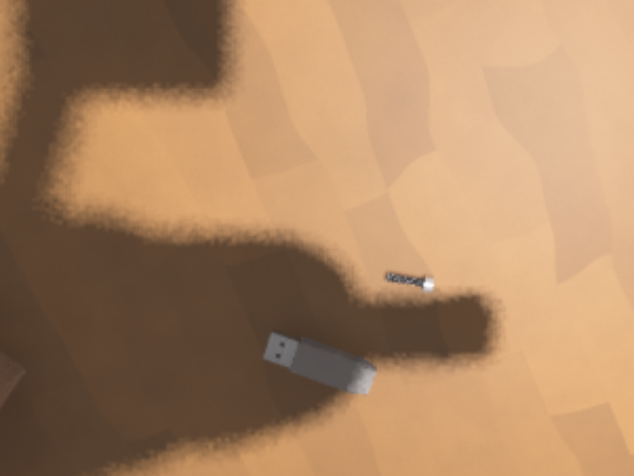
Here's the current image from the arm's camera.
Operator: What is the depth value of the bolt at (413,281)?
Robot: ~29.5 centimeters
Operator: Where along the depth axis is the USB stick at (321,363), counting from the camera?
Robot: ~30.4 centimeters
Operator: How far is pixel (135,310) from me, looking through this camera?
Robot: ~32.0 centimeters
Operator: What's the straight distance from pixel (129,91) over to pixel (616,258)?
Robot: ~19.7 centimeters
